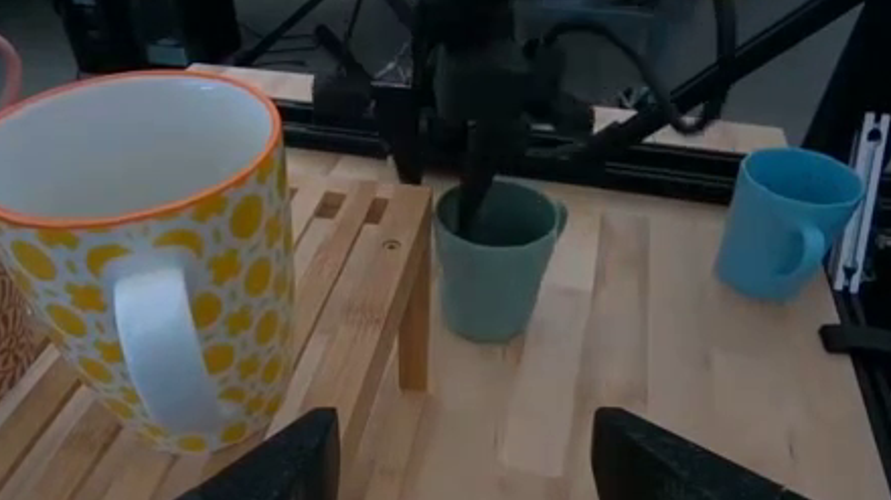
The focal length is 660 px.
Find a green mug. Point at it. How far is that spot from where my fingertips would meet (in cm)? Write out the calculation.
Where the fingertips would meet: pixel (476, 441), depth ≈ 11.0 cm
Green mug: pixel (497, 258), depth ≈ 43.8 cm
Forward = object depth - fingertip depth = 43.8 - 11.0 = 32.8 cm
Right of the fingertips ≈ 4.4 cm
Down from the fingertips ≈ -6.5 cm
Total distance = √(forward² + right² + down²) = √(32.8² + 4.4² + (-6.5)²) = 33.7 cm
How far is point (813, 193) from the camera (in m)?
0.522
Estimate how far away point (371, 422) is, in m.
0.447
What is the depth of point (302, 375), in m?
0.257
